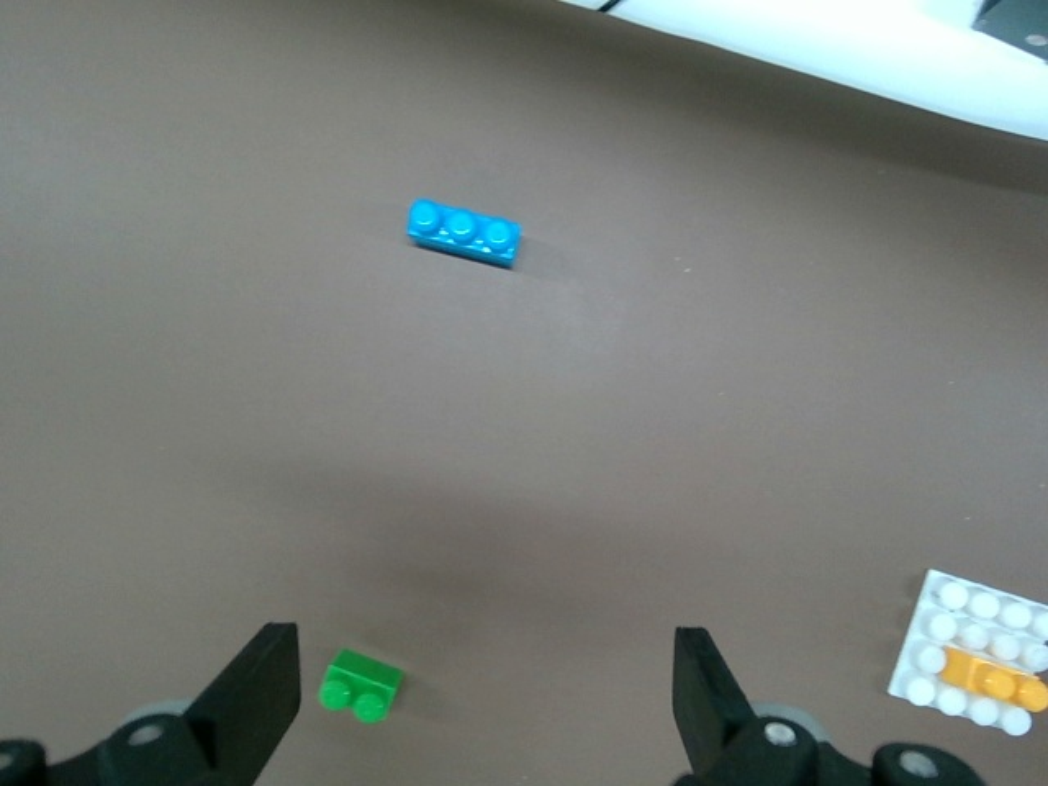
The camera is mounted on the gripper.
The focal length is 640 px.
Q1. what length is the blue brick
A1. 9.4cm

Q2. I want to know how far the small orange-yellow plastic block at (x=970, y=672) is from the blue brick at (x=456, y=230).
A2. 61.4cm

